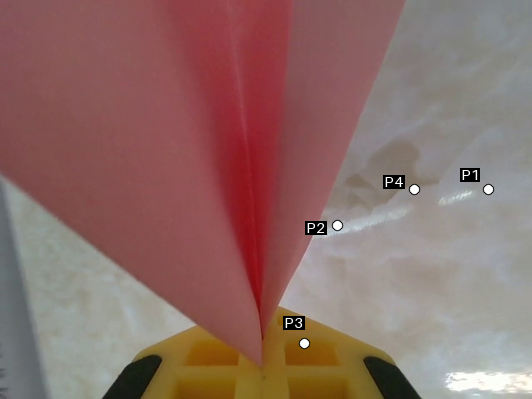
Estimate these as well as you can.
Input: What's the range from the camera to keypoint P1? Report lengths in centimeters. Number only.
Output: 14.5
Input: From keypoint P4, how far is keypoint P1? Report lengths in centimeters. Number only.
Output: 3.0
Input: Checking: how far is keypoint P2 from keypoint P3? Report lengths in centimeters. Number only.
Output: 12.3
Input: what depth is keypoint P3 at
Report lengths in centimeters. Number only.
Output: 7.0
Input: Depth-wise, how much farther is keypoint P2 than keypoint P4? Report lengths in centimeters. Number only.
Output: 2.5
